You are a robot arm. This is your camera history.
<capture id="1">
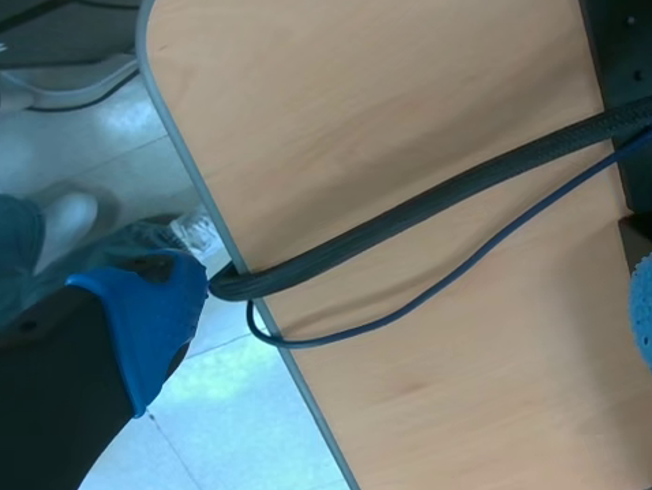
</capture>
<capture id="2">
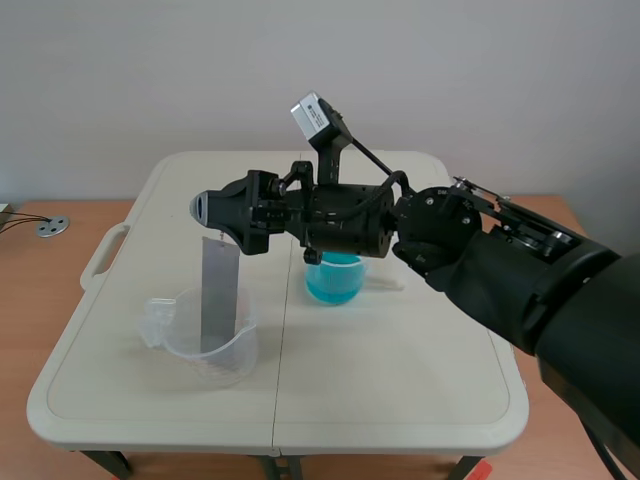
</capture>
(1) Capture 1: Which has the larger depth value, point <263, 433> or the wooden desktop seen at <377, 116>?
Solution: point <263, 433>
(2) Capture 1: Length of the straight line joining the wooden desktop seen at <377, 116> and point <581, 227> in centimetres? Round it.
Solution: 14 cm
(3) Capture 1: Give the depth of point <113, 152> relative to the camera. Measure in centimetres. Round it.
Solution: 109 cm
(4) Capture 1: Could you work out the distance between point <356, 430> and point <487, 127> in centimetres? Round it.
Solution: 23 cm
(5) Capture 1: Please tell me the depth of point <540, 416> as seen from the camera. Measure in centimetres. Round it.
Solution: 36 cm
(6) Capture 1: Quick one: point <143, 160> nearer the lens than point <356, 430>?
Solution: no
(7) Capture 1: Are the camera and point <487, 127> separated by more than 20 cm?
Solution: yes
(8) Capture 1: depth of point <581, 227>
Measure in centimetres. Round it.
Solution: 32 cm
